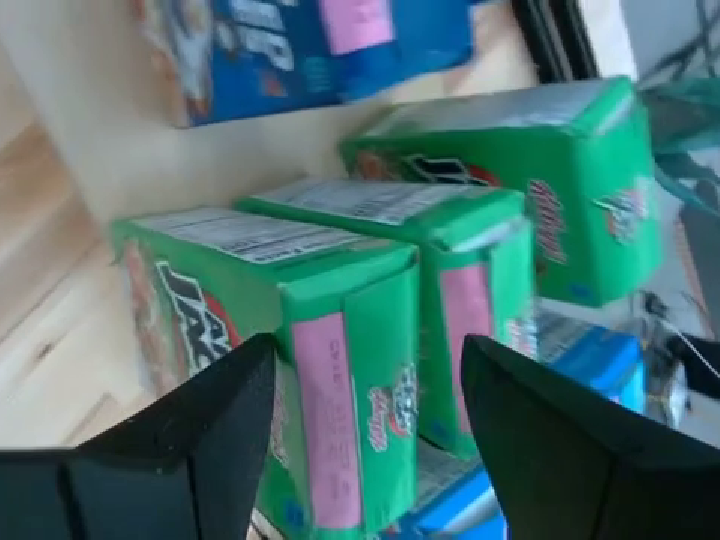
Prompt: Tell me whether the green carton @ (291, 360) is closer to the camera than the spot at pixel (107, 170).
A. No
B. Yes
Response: B.

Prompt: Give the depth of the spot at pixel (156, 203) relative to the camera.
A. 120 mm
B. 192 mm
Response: B.

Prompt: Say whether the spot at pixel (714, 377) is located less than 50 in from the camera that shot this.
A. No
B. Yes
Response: A.

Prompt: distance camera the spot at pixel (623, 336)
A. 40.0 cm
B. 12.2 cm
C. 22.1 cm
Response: C.

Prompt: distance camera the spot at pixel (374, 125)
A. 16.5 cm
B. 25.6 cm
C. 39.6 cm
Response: B.

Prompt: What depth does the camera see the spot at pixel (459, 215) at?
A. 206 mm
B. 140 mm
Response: B.

